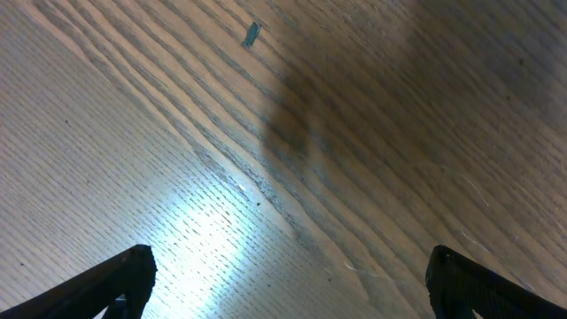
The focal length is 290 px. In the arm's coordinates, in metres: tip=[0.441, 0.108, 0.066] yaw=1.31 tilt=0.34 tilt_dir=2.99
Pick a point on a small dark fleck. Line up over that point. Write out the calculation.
Small dark fleck: pixel (254, 27)
Where the gripper would land: (288, 199)
Offset right in the picture ≈ -0.021 m
Offset up in the picture ≈ 0.100 m
Picture right, in the arm's axes = (cos(yaw), sin(yaw)) = (cos(1.31), sin(1.31)) = (0.258, 0.966)
Picture up, in the arm's axes = (-sin(yaw), cos(yaw)) = (-0.966, 0.258)
Move = offset right × picture right + offset up × picture up = -0.021 × (0.258, 0.966) + 0.100 × (-0.966, 0.258) = (-0.102, 0.006) m
Goal = tip + move = (0.441, 0.108) + (-0.102, 0.006) = (0.339, 0.114) m
Length of the move = √((-0.102)² + 0.006²) = 0.102 m
Lined up before the move (within 0.02 m)? 0.102 ≥ 0.02, so no
